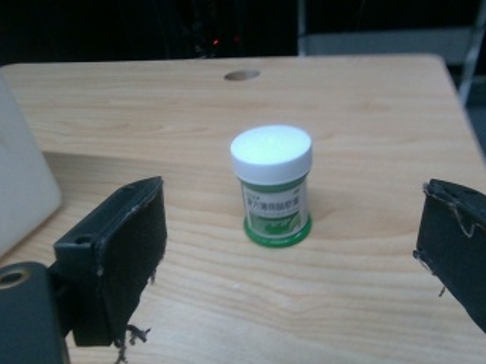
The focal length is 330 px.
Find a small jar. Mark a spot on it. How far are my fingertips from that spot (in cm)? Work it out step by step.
Where the fingertips would meet: pixel (285, 200), depth: about 11.2 cm
Small jar: pixel (269, 147), depth: about 16.3 cm
Forward = object depth - fingertip depth = 16.3 - 11.2 = 5.1 cm
Right of the fingertips: about -0.4 cm
Down from the fingertips: about -2.3 cm
Distance = sqrt(forward^2 + right^2 + down^2) = sqrt(5.1^2 + (-0.4)^2 + (-2.3)^2) = 5.6 cm
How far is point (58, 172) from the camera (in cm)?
27.8
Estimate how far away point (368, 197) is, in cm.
20.9
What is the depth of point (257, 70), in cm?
46.0
